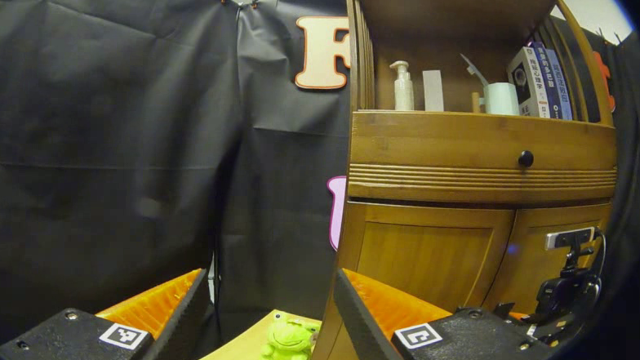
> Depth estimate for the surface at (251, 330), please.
71.9 centimetres
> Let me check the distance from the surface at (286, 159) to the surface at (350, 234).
43.0 centimetres
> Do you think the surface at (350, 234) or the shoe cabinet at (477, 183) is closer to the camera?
the shoe cabinet at (477, 183)
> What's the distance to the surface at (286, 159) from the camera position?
77.4 centimetres
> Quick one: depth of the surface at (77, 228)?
32.3 centimetres
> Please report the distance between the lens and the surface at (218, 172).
62.7 centimetres
